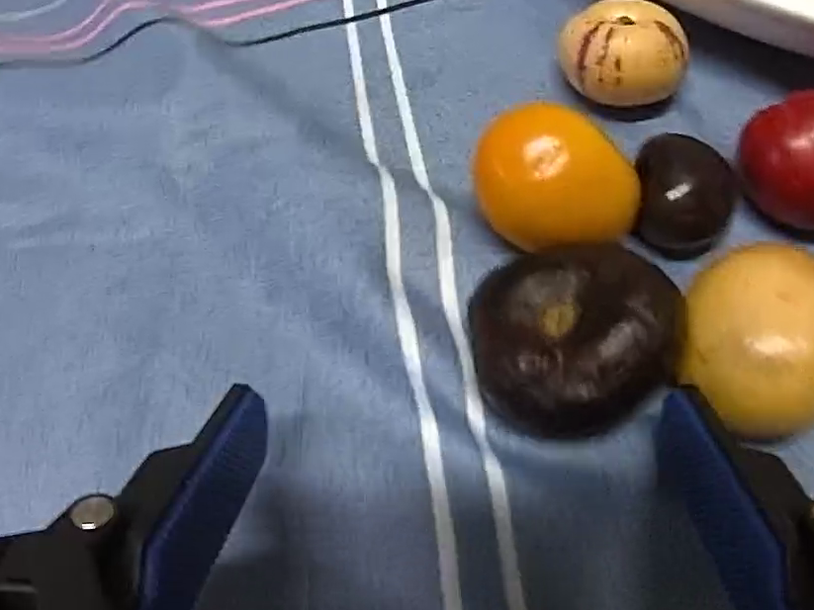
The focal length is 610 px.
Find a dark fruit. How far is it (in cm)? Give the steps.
Location: (574, 334)
Edge pixels: (475, 360), (683, 319)
Apparent span = √((683 - 475)² + (360 - 319)²) = 212 px
Real span ≈ 4.3 cm
Depth = focal length × real span / apparent span = 610 × 4.3 / 212 = 12.4 cm
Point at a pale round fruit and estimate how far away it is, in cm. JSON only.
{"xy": [771, 352], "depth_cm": 10.8}
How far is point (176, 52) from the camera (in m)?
0.199
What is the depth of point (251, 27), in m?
0.226
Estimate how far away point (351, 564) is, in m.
0.111
